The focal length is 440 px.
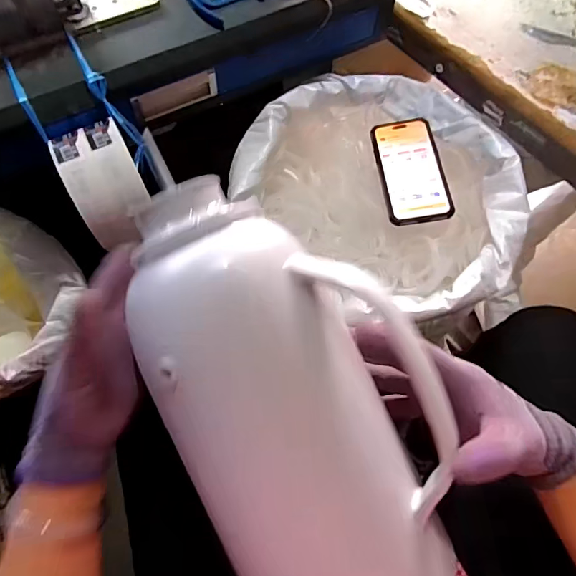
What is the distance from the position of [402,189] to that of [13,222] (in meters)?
0.575

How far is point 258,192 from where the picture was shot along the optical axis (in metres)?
0.601

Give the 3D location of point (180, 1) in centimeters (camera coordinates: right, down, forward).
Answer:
(-12.7, -34.0, 49.4)

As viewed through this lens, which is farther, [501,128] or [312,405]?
[501,128]

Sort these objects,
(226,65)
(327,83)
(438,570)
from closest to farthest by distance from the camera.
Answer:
(438,570), (226,65), (327,83)

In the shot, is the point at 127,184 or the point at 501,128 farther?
the point at 501,128

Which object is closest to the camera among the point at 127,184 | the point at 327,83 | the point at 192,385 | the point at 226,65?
the point at 192,385

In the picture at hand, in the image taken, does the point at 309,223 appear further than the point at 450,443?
Yes

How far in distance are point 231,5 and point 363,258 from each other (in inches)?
14.12

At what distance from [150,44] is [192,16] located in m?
0.059

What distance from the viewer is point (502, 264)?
556mm

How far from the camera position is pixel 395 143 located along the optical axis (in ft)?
2.033

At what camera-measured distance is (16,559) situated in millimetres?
318

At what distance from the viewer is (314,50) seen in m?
0.593

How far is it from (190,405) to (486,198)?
1.622 ft

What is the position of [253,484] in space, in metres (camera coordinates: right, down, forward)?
(-0.022, 0.121, 0.287)

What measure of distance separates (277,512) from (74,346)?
0.164 m

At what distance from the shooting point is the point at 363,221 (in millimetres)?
604

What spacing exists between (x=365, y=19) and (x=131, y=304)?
0.505 metres

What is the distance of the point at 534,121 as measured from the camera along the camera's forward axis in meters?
0.545

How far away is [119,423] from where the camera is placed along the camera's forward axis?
339 millimetres

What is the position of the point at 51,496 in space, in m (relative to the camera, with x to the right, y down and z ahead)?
(-0.167, 0.145, 0.318)

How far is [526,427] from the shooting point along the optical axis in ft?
1.076
